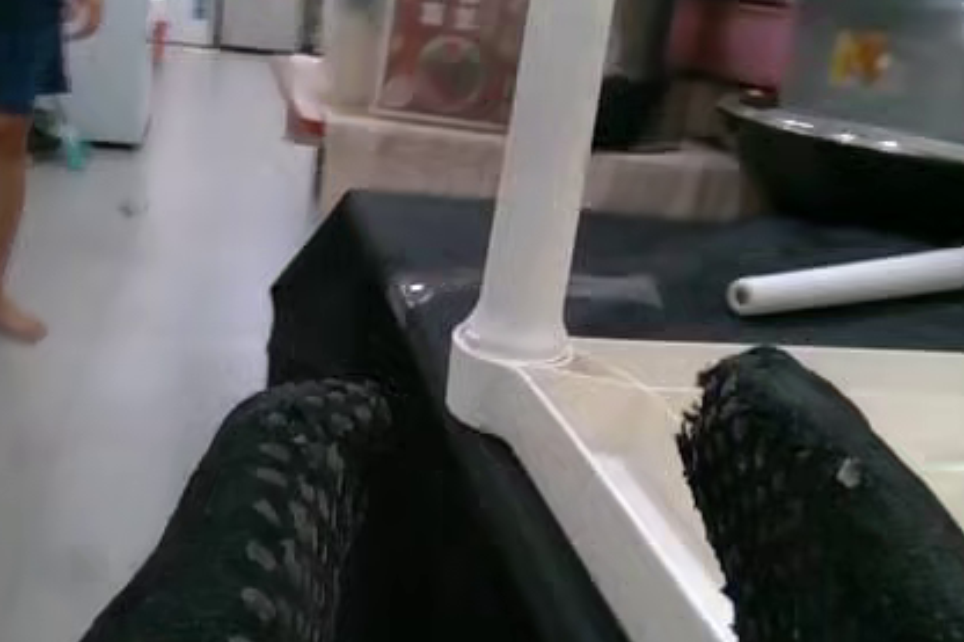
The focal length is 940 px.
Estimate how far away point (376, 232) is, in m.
0.658
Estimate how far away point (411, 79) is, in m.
1.143
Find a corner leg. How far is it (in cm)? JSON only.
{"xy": [552, 59], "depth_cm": 35.3}
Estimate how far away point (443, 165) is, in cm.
115.1
